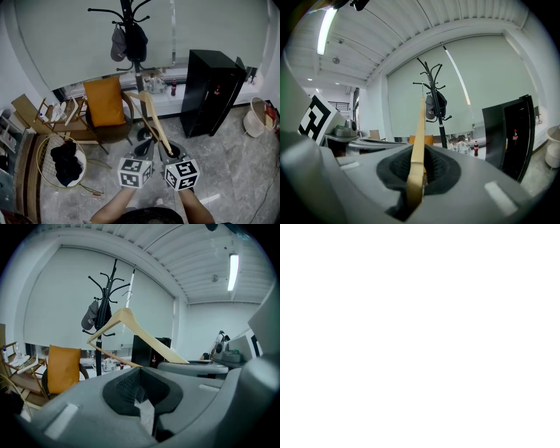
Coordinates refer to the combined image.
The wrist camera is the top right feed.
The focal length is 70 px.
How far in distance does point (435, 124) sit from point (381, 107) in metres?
1.34

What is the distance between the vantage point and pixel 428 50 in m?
1.21

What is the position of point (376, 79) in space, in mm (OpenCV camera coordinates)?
(-1439, -1073, 1814)

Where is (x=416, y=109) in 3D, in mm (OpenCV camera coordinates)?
(-67, -45, 1273)

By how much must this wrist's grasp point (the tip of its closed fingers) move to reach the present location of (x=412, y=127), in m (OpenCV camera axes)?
(-0.140, 0.252, 1.189)

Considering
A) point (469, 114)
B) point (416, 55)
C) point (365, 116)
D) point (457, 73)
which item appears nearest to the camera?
point (469, 114)

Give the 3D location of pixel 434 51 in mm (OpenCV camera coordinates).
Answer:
(323, -1360, 1143)

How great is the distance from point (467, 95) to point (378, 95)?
2.02 meters

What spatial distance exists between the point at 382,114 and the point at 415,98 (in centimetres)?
92.8

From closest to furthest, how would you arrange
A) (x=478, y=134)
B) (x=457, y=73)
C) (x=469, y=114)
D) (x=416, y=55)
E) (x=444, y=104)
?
(x=444, y=104)
(x=469, y=114)
(x=457, y=73)
(x=478, y=134)
(x=416, y=55)

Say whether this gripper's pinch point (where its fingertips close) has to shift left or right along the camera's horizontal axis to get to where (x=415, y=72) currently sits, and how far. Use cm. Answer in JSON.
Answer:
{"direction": "left", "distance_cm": 9.8}

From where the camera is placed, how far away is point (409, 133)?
1.33 meters

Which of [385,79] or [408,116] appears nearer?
[408,116]

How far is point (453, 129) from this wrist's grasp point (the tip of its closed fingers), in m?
1.02

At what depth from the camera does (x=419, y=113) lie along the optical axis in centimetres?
124.0

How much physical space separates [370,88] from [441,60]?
2.44 metres

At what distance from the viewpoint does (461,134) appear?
3.912ft

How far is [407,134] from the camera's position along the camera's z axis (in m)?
1.36

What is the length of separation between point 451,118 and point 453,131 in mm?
218

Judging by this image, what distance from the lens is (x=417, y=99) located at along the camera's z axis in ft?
4.17

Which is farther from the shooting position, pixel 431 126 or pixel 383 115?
pixel 383 115

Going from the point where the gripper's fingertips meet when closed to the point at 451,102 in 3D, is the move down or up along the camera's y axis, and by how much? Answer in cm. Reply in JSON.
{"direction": "up", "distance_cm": 20.9}

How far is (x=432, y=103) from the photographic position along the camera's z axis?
69.5 cm

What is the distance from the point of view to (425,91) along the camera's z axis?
120.9 cm

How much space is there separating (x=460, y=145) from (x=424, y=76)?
1414 mm

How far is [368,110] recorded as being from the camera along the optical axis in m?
1.98

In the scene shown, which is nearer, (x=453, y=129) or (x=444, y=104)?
(x=444, y=104)
